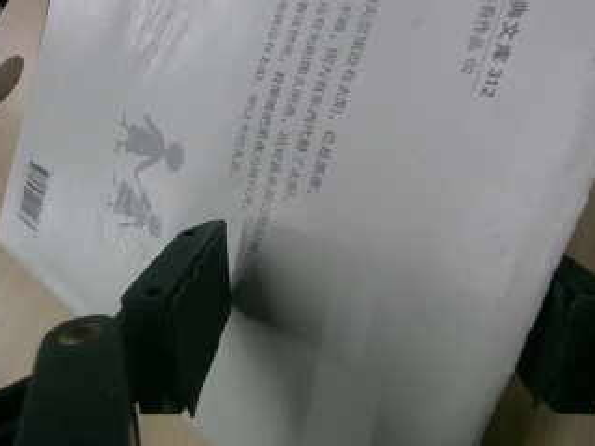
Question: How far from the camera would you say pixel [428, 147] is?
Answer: about 2.9 inches

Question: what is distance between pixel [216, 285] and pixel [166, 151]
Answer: about 2.1 inches

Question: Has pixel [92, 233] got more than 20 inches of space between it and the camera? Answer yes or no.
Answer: no

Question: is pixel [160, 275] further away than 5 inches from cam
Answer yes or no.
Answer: no

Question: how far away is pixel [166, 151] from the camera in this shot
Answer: about 4.8 inches

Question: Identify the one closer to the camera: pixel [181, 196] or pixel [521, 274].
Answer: pixel [521, 274]

